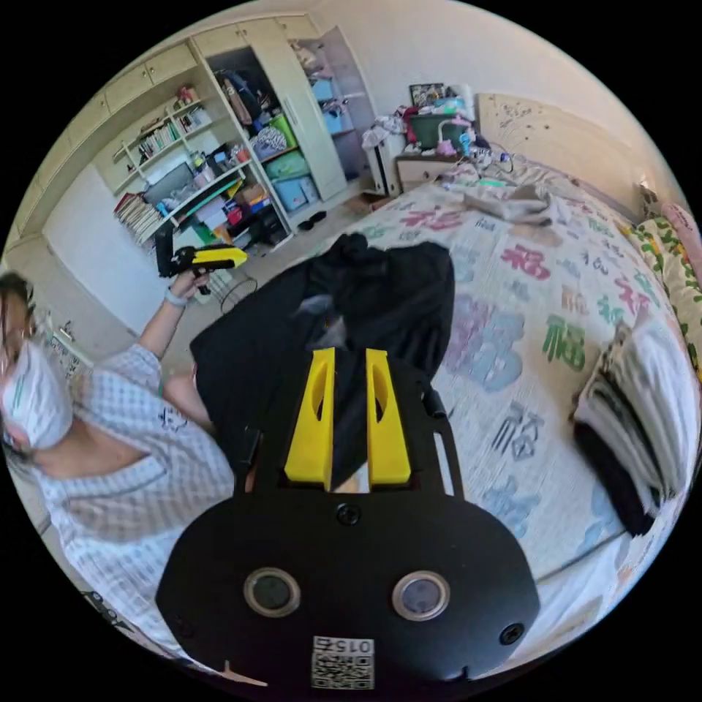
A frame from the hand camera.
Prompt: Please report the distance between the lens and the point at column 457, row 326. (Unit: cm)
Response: About 31.7 cm

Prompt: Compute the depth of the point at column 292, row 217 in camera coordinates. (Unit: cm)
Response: About 178.2 cm

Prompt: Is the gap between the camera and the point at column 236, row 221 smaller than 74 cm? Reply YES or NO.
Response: NO

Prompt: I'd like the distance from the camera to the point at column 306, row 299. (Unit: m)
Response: About 0.469 m

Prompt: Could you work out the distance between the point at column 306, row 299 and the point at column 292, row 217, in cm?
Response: About 190.5 cm

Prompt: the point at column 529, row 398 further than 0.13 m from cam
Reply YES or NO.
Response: YES

